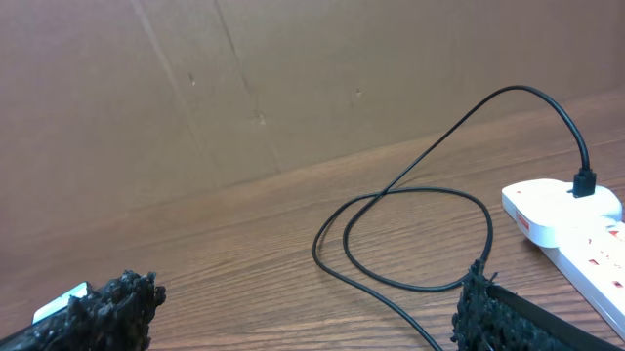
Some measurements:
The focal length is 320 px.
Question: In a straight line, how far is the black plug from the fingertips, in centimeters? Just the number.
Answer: 28.1

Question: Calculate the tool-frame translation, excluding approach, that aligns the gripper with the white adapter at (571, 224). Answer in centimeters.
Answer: right: 21.6 / down: 7.4

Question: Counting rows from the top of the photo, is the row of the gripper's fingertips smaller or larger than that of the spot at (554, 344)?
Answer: smaller

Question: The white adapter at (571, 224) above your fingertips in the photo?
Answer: yes

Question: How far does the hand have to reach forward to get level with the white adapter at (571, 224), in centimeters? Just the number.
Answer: 14.9

